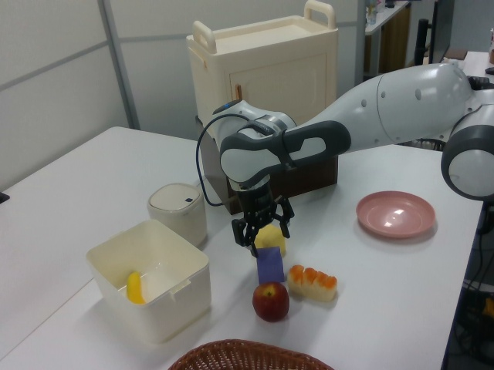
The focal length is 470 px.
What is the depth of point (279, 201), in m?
1.06
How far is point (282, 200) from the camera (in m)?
1.05
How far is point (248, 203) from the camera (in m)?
1.00
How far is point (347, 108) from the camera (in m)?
0.72
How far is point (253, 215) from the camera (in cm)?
102.2
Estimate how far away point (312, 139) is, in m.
0.74
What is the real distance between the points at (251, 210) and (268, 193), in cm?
5.1
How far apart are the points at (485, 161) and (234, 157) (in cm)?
39.5
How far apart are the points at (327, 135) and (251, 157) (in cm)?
14.5
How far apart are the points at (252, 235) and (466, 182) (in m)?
0.52
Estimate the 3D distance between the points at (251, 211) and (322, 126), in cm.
33.1
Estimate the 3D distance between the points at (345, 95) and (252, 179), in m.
0.21
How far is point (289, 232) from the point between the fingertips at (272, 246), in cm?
5.1
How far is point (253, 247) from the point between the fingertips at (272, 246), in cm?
5.7
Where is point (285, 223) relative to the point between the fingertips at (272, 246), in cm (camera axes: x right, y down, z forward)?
3.1, -5.4, -0.8
